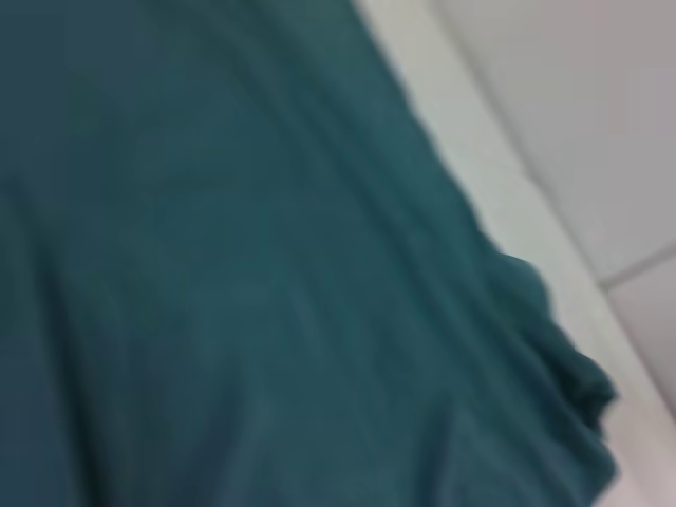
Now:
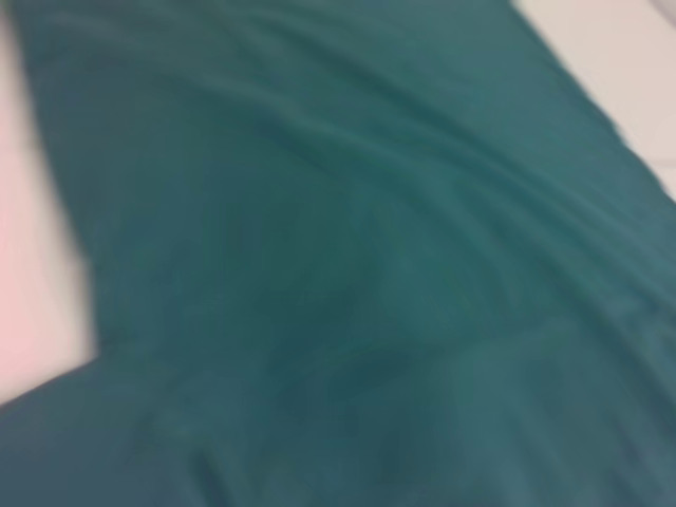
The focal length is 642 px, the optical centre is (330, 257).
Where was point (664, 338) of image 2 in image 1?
[404, 237]
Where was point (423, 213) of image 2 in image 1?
[217, 77]
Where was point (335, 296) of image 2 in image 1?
[127, 112]
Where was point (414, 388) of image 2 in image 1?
[200, 211]
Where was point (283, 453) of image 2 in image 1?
[63, 226]
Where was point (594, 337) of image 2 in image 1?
[352, 220]
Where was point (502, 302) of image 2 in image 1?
[282, 171]
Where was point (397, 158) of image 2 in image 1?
[196, 23]
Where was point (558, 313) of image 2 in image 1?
[326, 194]
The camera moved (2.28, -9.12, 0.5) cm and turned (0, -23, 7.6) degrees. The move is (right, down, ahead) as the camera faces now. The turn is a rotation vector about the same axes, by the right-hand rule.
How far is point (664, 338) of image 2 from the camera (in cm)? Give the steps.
Same point in image 1: (404, 237)
Lens distortion: small
With the camera's turn undone = (404, 237) rotated by (0, 23, -7.6) degrees = (689, 204)
Shift in y = 204 - 338 = -134 px
Pixels from centre = 204 - 257 = -53 px
Depth = (focal length * move down - pixels from centre * move ahead) / shift = (642 * (-9.12) - (-53) * 0.5) / (-134) = (-5855.04 - (-26.5)) / (-134) = -5828.54 / (-134) = 43.5 cm
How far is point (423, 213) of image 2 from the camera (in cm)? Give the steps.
Same point in image 1: (217, 77)
Lens distortion: small
With the camera's turn undone = (217, 77) rotated by (0, 23, -7.6) degrees = (454, 76)
Shift in y = 76 - 213 = -137 px
Pixels from centre = 76 - 257 = -181 px
Depth = (focal length * move down - pixels from centre * move ahead) / shift = (642 * (-9.12) - (-181) * 0.5) / (-137) = (-5855.04 - (-90.5)) / (-137) = -5764.54 / (-137) = 42.1 cm
